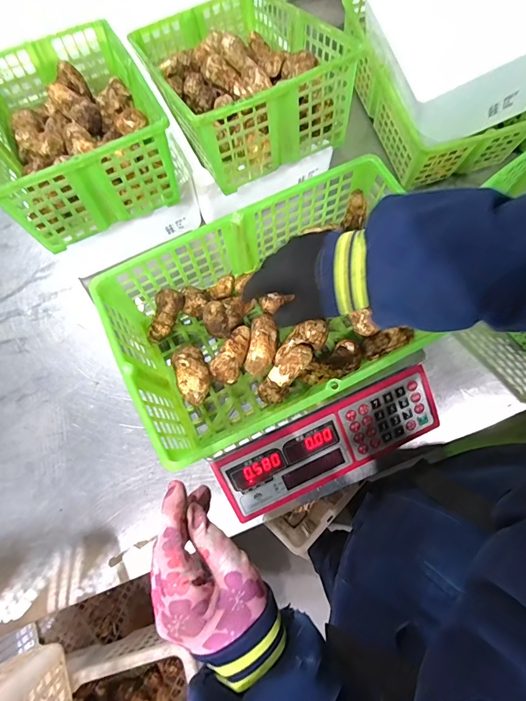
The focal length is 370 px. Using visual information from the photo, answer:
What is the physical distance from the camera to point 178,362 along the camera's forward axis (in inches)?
16.31

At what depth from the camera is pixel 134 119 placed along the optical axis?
47.6 centimetres

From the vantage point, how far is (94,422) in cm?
53.8

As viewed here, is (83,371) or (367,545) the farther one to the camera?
(83,371)

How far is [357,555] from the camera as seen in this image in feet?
1.369

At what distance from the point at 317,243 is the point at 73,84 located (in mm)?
463

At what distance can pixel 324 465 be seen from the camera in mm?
476

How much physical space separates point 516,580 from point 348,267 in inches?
8.74

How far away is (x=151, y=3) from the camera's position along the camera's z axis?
0.697 meters

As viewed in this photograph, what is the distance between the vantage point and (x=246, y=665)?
0.751 feet

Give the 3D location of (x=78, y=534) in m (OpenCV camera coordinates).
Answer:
(-0.259, 0.260, 0.498)

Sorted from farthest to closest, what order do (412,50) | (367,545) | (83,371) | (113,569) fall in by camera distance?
(412,50), (83,371), (113,569), (367,545)

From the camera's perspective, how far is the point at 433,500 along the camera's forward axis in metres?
0.388

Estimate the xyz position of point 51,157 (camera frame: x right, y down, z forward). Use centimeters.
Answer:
(-26.5, -23.9, 46.7)

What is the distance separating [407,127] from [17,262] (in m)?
0.645

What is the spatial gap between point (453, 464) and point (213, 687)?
0.362 meters

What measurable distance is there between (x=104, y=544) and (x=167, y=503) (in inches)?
13.02

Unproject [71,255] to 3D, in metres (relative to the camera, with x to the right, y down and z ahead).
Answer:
(-0.316, -0.154, 0.608)

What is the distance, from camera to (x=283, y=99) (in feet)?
1.379

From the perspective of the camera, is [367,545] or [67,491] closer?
[367,545]

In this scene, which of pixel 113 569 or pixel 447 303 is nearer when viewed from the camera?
pixel 447 303

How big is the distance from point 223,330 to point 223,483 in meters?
0.189

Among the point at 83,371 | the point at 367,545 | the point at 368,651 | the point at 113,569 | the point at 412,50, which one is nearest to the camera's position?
the point at 368,651
